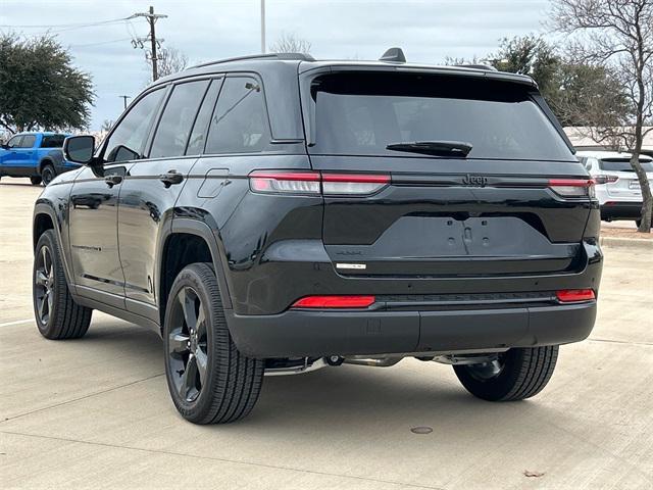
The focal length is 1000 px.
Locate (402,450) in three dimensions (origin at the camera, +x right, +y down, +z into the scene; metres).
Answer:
(0.37, 0.99, 4.81)

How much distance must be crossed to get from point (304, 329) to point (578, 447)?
1541 mm

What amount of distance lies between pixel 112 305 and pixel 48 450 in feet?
5.81

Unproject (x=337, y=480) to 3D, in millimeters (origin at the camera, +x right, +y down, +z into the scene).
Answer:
(47, 1024, 4348)

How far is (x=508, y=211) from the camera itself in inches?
189

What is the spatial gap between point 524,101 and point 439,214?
0.97m

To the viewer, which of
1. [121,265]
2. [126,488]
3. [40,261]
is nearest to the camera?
[126,488]

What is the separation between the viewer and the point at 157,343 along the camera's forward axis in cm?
757

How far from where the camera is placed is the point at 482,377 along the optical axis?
19.4 feet

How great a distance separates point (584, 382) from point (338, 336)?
2.50 metres

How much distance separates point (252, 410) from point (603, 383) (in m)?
2.33

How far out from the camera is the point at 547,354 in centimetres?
558

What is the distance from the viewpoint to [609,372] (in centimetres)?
666

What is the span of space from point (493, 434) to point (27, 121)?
51732mm

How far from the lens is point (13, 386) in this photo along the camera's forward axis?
6.07m

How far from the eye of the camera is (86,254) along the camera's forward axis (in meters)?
6.81

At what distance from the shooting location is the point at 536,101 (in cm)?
526

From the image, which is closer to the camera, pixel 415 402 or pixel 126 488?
pixel 126 488

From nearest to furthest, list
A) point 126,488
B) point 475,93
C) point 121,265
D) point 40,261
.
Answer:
1. point 126,488
2. point 475,93
3. point 121,265
4. point 40,261

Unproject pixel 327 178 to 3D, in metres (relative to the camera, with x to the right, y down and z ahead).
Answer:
(0.00, -0.30, 4.50)

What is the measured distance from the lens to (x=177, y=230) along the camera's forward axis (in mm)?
5273

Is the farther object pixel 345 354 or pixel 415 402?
pixel 415 402
